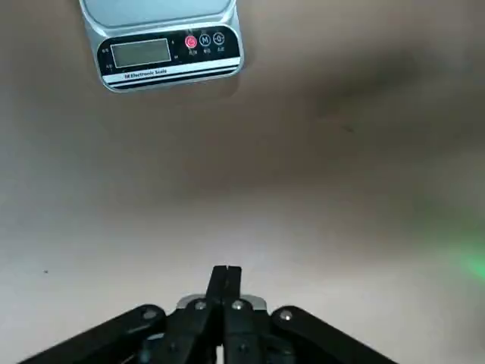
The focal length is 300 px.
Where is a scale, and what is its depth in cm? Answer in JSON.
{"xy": [150, 43], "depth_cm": 29.2}
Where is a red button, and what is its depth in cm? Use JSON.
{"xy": [191, 41], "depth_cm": 30.0}
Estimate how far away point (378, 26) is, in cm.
36.4
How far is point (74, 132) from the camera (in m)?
0.309
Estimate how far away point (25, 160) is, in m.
0.303
